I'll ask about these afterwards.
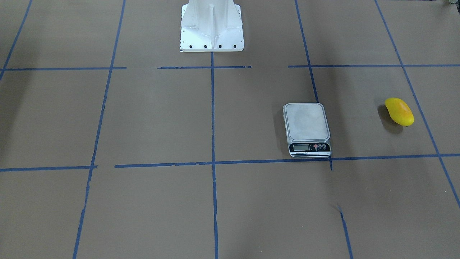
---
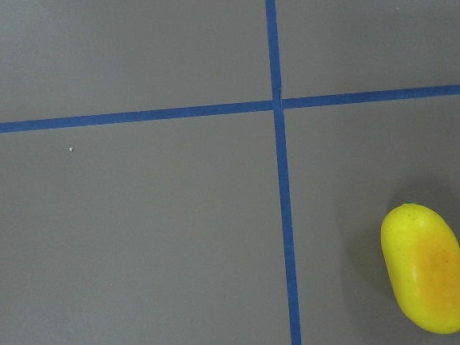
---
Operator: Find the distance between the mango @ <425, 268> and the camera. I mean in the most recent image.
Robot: 31.7 cm.
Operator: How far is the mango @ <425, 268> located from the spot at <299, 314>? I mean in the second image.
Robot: 12.7 cm.
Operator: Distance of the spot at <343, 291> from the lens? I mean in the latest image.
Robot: 37.3 cm.
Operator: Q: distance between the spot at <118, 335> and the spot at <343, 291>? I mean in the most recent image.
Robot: 22.5 cm.
